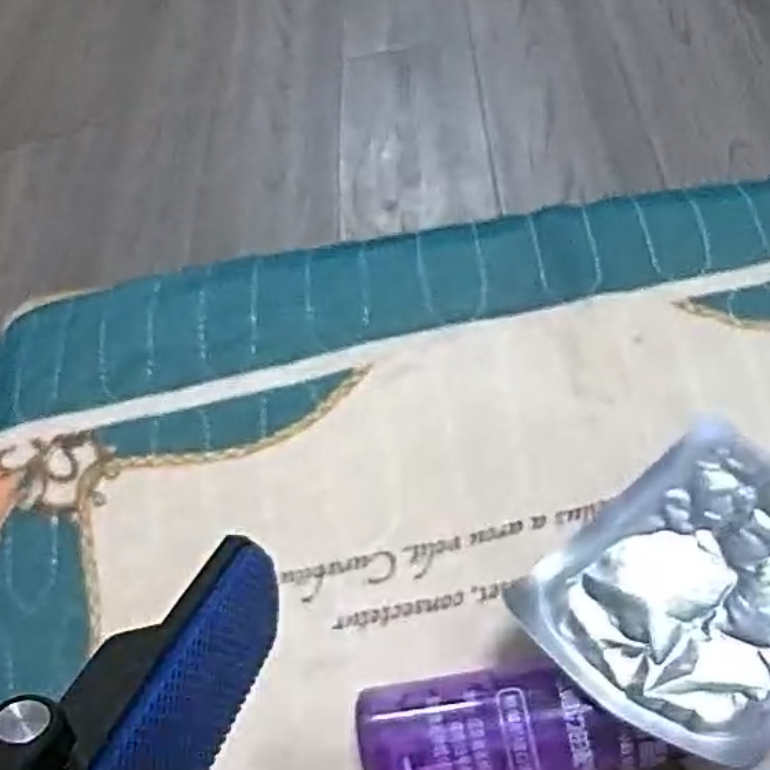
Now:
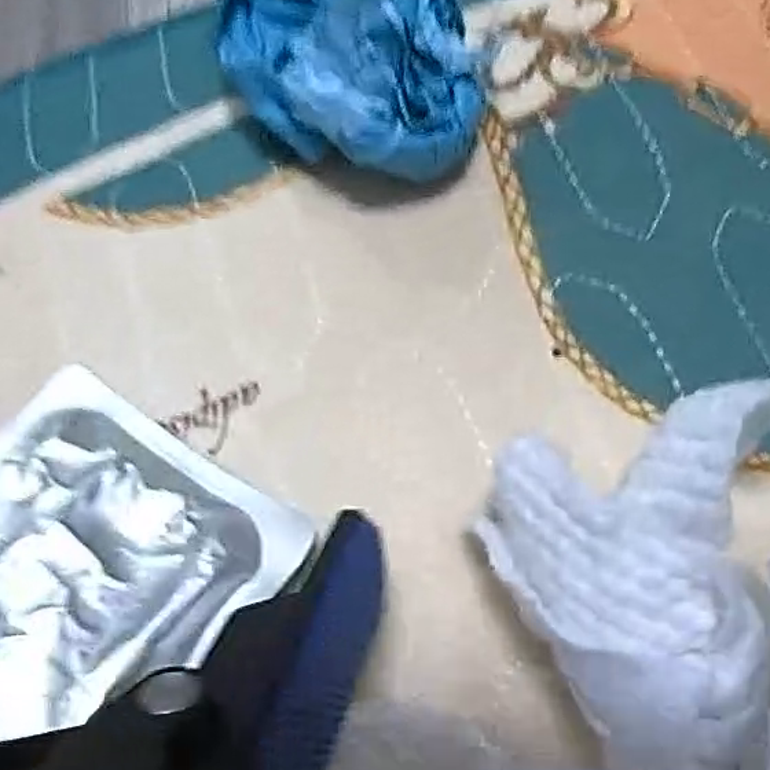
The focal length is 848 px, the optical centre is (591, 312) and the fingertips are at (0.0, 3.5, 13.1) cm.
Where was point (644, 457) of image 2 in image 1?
out of view
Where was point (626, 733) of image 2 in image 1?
out of view
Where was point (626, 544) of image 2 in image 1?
out of view
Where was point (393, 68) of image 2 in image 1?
out of view
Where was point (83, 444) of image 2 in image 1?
[749, 463]
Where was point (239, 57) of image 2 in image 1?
out of view
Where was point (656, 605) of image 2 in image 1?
out of view
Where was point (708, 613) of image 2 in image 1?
out of view
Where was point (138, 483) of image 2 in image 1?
out of view
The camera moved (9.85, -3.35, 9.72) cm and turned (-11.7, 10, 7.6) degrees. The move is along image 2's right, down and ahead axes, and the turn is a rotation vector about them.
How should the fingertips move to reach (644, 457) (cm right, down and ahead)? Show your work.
Same point in image 1: out of view, so can't triangulate
Estimated depth ≈ 12.5 cm
Right of the camera = (x - centre x) · depth / focal length = (644 - 591) · 12.5 / 848 = 0.8 cm
Down from the camera = (y - centre y) · depth / focal length = (457 - 312) · 12.5 / 848 = 2.1 cm
Offset = (right, down, depth) - fingertips = (0.8, 2.1, 12.5) - (0.0, 3.5, 13.1) = (0.8, -1.4, -0.6) cm
Between the fingers? maybe
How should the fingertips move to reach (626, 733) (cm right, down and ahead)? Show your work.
Same point in image 1: out of view, so can't triangulate
Estimated depth ≈ 11.4 cm
Right of the camera ≈ 0.5 cm
Down from the camera ≈ 6.2 cm
Offset = (right, down, depth) - fingertips = (0.5, 6.2, 11.4) - (0.0, 3.5, 13.1) = (0.5, 2.7, -1.7) cm
Between the fingers? no
